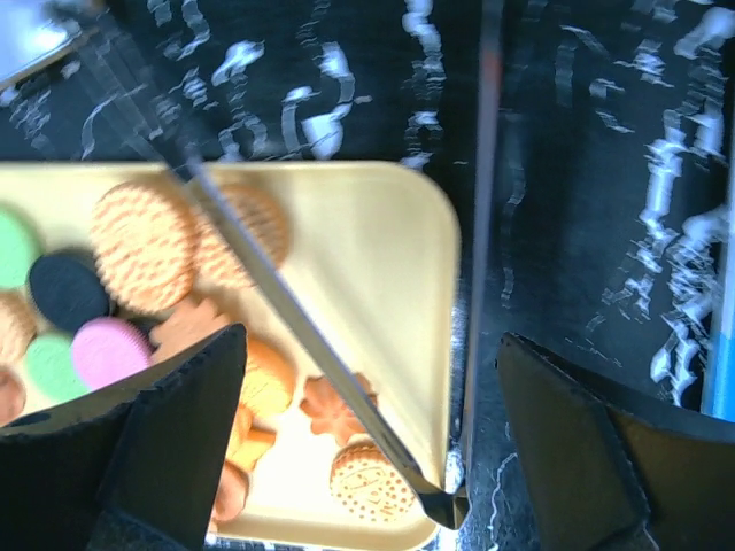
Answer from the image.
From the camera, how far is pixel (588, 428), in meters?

0.085m.

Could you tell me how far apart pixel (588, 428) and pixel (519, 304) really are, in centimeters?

13.3cm.

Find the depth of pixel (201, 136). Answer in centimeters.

20.7cm.

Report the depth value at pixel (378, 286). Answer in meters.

0.216m.

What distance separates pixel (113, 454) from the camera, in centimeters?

7.6cm.

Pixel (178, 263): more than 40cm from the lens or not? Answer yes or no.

No.

